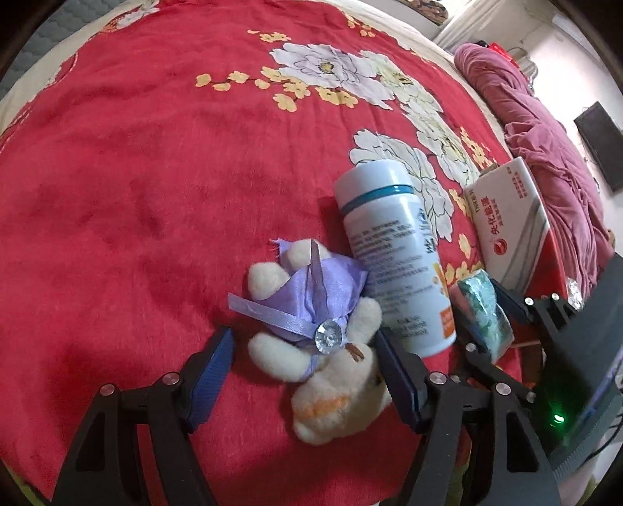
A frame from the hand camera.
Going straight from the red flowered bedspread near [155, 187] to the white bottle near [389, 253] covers 0.125 metres.
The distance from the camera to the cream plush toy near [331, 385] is 0.092 metres.
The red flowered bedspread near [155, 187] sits 0.104 metres from the camera.
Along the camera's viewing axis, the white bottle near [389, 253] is 0.108 metres out.
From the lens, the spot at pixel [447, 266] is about 0.168 metres away.
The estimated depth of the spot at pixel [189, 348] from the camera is 0.094 metres.
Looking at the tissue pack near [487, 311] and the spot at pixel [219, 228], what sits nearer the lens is the spot at pixel [219, 228].
